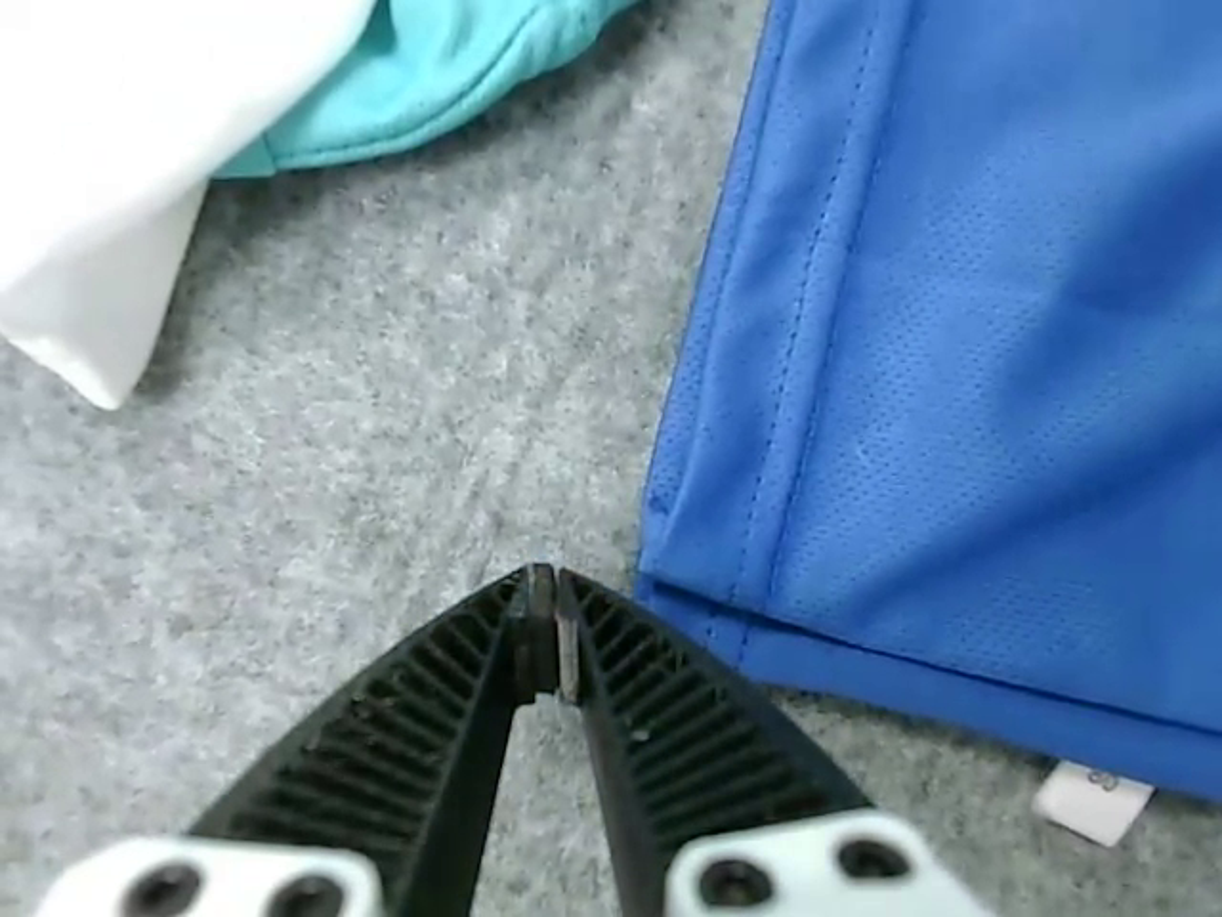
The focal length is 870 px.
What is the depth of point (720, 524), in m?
0.13
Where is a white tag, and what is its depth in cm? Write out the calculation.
Pixel: (1095, 801)
Edge pixels: (1046, 777), (1134, 819)
Span in pixels = √((1134 − 1046)² + (819 − 777)²) = 98 px
Real span ≈ 1.5 cm
Depth = focal length × real span ÷ span in pixels = 870 × 1.5 ÷ 98 = 13.3 cm
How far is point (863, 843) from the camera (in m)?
0.08
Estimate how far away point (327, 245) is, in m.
0.15
